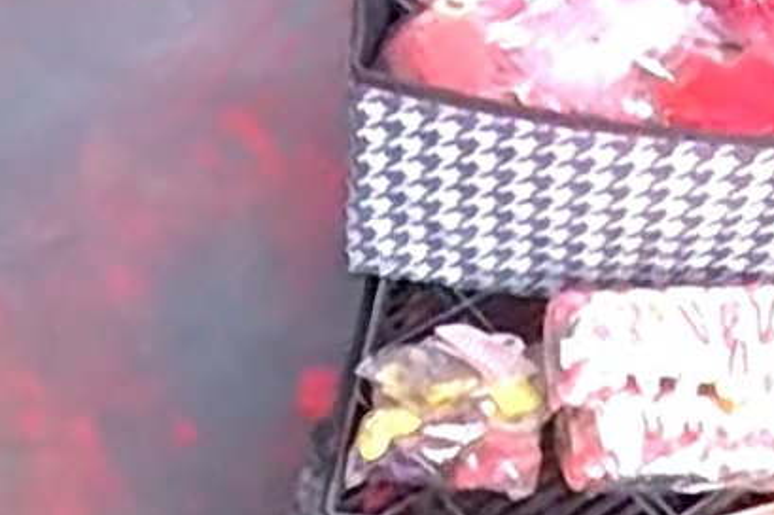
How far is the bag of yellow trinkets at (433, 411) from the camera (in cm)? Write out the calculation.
Opposite edges: (362, 417), (547, 416)
True size ≈ 9.7 cm
Apparent size = sqrt((547 - 362)^2 + (417 - 416)^2) = 185 px
Focal length ≈ 1360 px
Distance from the camera = focal length * true size / apparent size = 1360 * 9.7 / 185 = 71.3 cm
